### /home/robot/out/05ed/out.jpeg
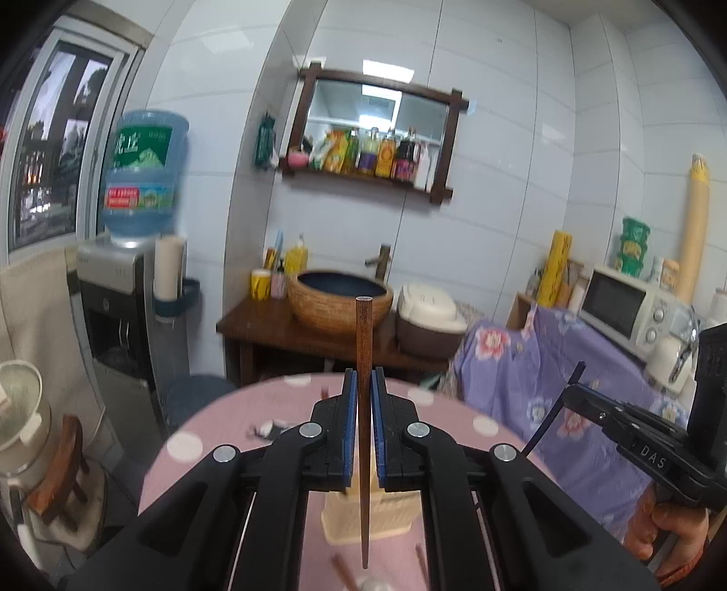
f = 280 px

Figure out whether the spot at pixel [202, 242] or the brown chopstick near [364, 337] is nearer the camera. The brown chopstick near [364, 337].
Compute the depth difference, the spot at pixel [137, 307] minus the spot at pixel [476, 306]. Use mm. -746 mm.
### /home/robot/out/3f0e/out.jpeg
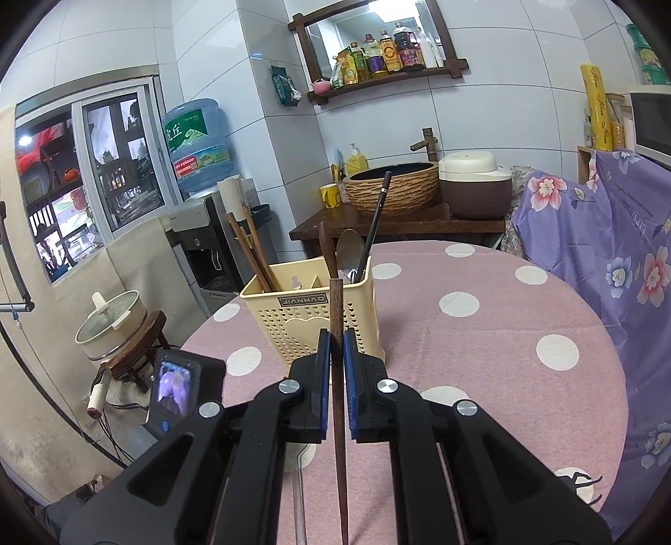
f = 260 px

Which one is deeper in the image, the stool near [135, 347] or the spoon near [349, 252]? The stool.
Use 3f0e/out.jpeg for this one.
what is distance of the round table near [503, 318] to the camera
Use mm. 332 mm.
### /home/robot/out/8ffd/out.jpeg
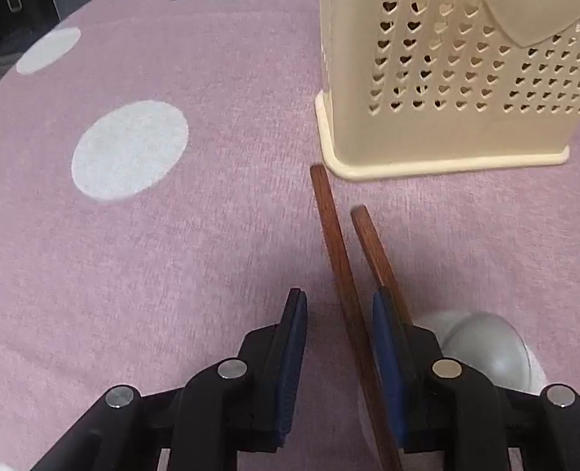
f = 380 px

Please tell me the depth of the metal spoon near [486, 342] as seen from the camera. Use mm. 105 mm.
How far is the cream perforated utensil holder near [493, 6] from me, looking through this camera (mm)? 85 mm.
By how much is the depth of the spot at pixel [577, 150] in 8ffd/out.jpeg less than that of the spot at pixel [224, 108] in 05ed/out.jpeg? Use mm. 496 mm.
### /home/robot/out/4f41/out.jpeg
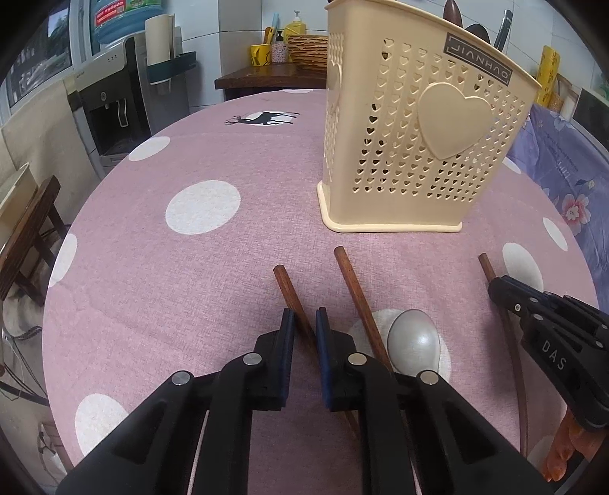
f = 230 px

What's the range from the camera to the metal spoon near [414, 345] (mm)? 109 mm.
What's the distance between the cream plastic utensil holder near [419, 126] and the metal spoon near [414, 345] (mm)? 118 mm.
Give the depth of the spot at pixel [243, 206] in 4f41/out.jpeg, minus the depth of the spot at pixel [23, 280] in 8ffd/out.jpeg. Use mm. 39 mm.
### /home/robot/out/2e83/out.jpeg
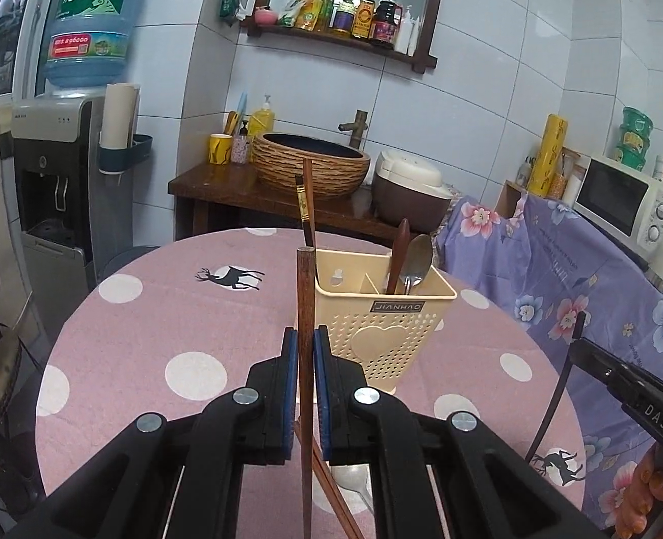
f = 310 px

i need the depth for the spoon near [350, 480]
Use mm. 245 mm.
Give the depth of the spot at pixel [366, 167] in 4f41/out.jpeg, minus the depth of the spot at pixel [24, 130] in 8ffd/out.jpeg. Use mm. -73 mm.
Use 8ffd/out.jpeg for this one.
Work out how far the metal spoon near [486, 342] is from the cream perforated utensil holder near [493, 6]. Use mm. 106 mm.
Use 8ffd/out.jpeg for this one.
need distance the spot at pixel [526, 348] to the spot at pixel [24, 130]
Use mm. 302 mm.
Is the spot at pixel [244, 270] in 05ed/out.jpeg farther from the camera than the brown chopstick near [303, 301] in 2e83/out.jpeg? Yes.
